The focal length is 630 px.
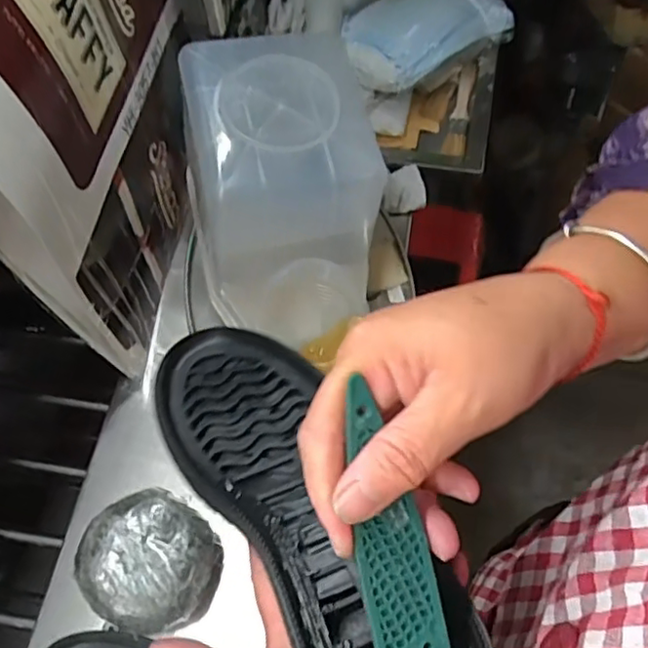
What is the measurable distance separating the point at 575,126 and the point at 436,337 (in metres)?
1.151

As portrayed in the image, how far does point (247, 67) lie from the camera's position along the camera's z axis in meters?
0.486

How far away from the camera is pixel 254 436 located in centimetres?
34.2

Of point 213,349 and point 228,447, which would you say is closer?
point 228,447

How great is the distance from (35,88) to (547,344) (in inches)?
12.96

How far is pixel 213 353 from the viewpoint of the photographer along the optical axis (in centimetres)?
38.5

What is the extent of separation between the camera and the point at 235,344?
1.264 feet

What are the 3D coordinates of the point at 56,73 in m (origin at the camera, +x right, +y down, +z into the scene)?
(-0.166, -0.155, 0.399)

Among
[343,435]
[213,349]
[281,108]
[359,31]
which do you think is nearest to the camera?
[343,435]

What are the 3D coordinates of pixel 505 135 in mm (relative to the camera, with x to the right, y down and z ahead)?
(326, -339, 1157)

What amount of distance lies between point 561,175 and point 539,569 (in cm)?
105.9

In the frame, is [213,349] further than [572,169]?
No

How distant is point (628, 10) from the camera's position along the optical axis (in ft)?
3.202

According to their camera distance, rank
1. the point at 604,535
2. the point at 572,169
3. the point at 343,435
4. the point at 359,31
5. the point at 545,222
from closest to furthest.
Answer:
1. the point at 343,435
2. the point at 604,535
3. the point at 359,31
4. the point at 572,169
5. the point at 545,222

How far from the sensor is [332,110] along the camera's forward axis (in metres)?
0.469

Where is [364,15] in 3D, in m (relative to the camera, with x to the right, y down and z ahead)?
(0.043, -0.327, 0.687)

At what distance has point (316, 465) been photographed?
0.729 ft

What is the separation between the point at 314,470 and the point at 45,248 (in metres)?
0.273

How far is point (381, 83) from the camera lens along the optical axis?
65.8 centimetres

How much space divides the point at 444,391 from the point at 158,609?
0.322 m

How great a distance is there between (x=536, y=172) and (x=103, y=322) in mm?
922

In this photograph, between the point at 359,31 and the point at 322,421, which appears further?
the point at 359,31

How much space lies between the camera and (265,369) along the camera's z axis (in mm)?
371
